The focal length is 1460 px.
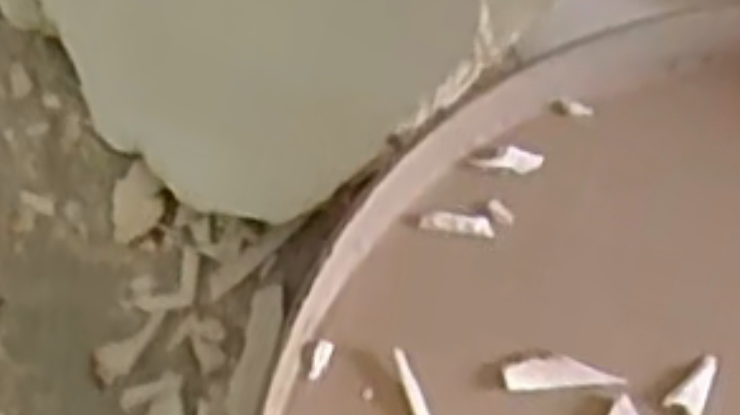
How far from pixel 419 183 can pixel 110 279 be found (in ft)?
0.303

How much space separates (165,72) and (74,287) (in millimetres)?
68

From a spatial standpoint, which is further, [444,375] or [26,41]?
[26,41]

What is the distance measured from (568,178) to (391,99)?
66mm

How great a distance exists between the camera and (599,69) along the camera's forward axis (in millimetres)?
428

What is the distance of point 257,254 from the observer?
0.422 meters

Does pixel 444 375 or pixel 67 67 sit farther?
pixel 67 67

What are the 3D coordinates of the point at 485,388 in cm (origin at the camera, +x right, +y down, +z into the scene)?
(3.0, 4.8, 39.7)

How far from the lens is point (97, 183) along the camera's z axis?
43.1 cm

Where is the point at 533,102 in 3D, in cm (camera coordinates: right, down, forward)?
(4.7, -3.0, 42.8)

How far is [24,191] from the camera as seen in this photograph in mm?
429

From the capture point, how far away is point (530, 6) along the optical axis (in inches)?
14.74

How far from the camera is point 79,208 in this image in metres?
0.427

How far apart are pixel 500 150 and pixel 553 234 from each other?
2.8 cm

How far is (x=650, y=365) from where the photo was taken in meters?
0.405

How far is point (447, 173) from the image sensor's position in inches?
16.45

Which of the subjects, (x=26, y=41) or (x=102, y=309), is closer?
(x=102, y=309)

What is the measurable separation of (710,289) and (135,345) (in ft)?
0.527

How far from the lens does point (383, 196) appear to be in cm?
41.4

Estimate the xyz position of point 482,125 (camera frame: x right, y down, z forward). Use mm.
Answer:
(32, -24, 423)

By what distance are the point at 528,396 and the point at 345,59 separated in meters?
0.102
